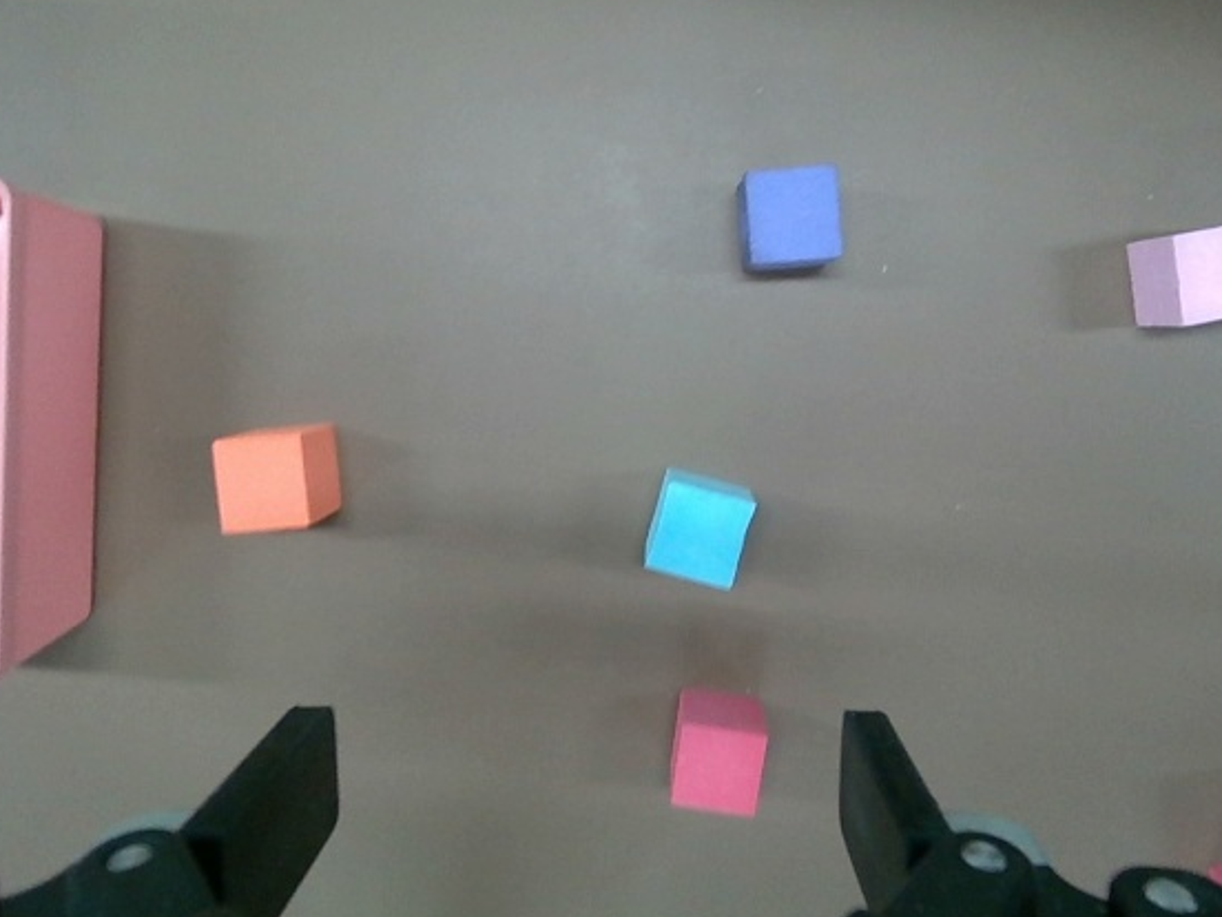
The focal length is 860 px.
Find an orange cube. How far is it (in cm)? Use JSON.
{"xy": [277, 475], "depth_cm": 57.1}
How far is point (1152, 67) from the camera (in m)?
0.59
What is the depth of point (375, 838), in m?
0.66
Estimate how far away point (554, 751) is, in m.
0.65
